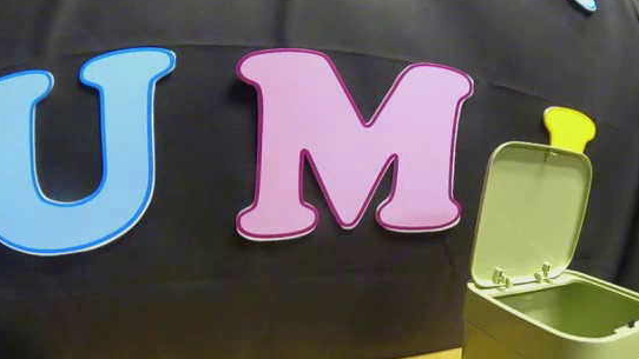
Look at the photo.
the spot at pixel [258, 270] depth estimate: 0.528 meters.
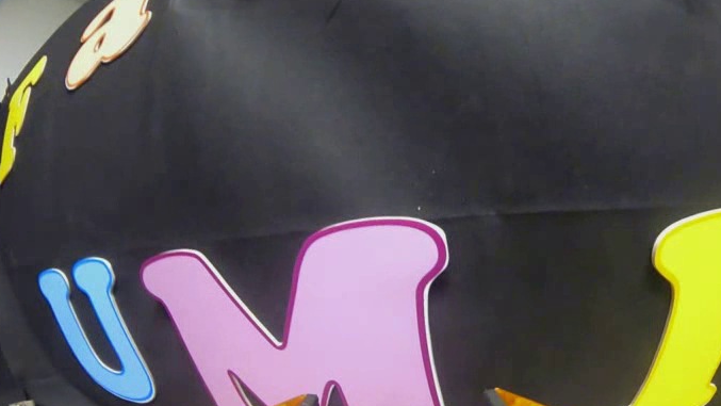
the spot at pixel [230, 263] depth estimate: 0.313 meters.
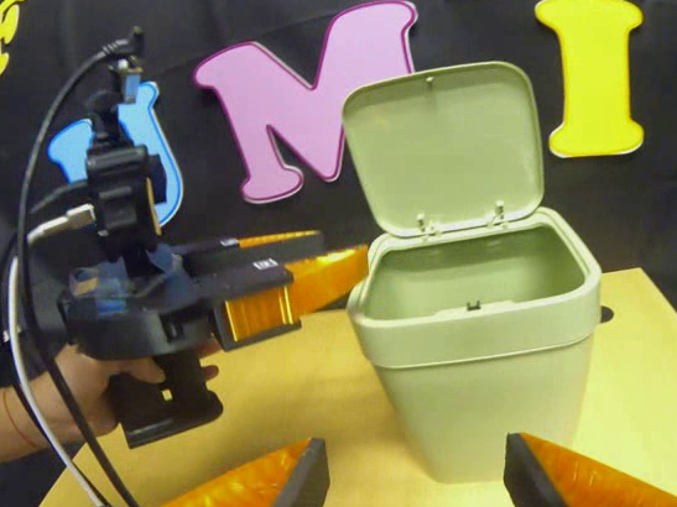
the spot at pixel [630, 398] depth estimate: 0.364 meters.
